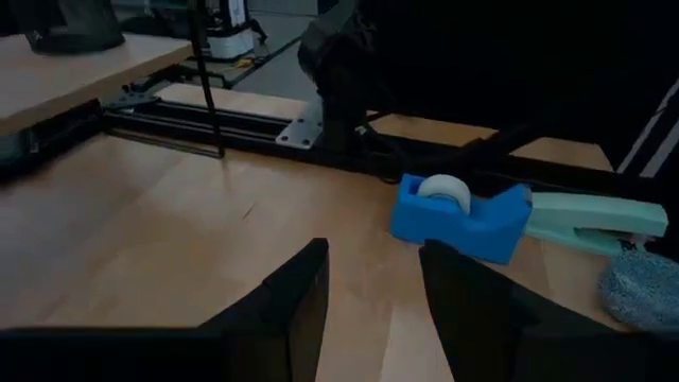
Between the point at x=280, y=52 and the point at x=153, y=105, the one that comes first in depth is the point at x=153, y=105.
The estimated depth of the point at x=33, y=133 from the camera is 0.45 m.
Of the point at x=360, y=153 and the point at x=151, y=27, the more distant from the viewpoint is the point at x=151, y=27.
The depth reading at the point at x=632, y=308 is 0.25 m.
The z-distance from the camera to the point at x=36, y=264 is 0.32 m.
